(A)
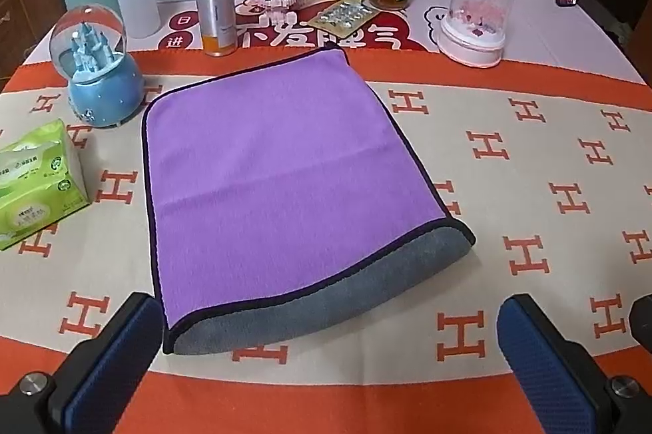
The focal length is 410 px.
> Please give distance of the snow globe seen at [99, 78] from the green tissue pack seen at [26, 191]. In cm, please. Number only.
16.1
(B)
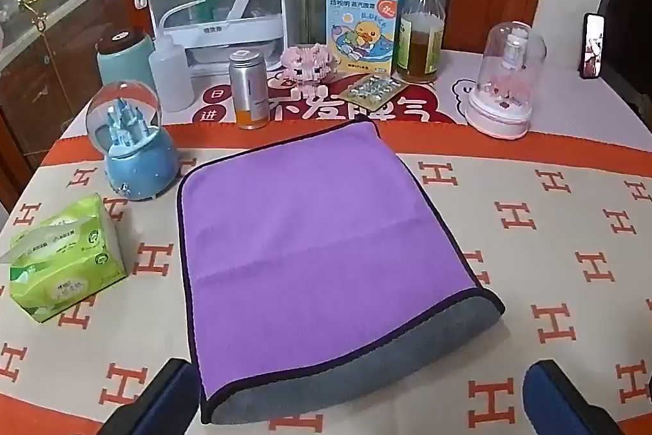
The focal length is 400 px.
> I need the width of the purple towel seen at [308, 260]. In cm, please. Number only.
29.4
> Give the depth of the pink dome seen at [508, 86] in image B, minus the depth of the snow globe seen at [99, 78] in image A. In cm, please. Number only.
9.7
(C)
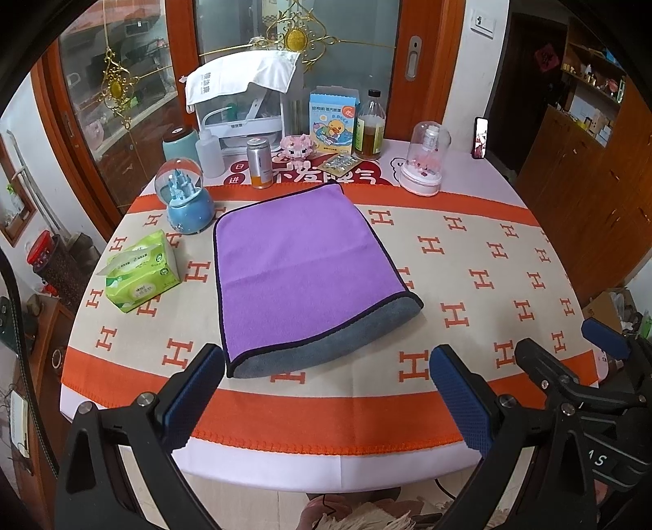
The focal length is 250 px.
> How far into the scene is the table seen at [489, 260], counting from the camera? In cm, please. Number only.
43.9
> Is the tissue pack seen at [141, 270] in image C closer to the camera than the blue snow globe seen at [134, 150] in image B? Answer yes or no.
Yes
